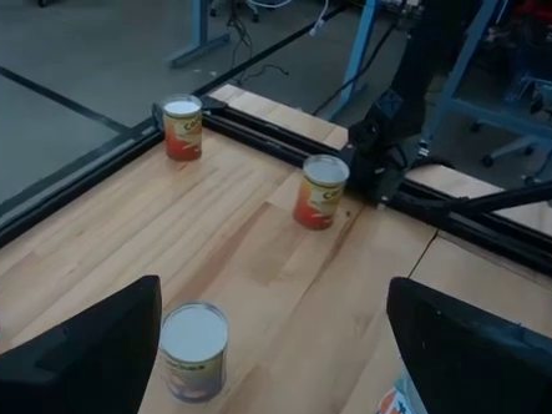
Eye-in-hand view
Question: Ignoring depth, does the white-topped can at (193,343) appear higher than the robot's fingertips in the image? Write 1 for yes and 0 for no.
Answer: 0

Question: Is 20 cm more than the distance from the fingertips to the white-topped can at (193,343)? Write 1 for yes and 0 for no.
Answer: 0

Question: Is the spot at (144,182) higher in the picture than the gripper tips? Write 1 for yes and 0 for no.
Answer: 1

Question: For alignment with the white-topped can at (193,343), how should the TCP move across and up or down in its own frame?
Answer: 6.0 cm left and 18.1 cm down

